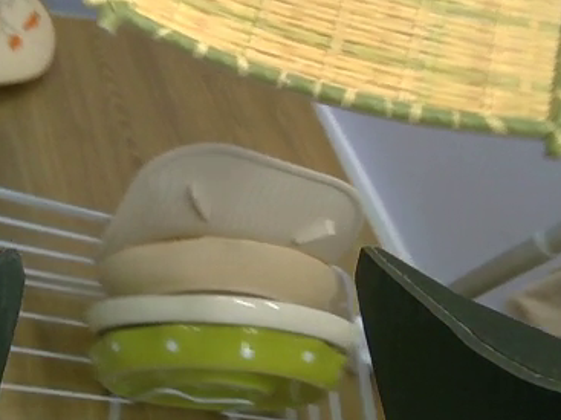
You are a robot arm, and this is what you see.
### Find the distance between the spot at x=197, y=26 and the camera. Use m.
0.265 metres

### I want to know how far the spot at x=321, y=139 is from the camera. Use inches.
33.8 inches

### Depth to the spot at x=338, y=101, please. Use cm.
26.1 centimetres

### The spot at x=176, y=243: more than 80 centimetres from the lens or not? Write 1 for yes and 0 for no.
0

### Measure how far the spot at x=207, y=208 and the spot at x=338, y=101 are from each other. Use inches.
8.1 inches

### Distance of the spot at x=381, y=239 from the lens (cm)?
81.4 centimetres

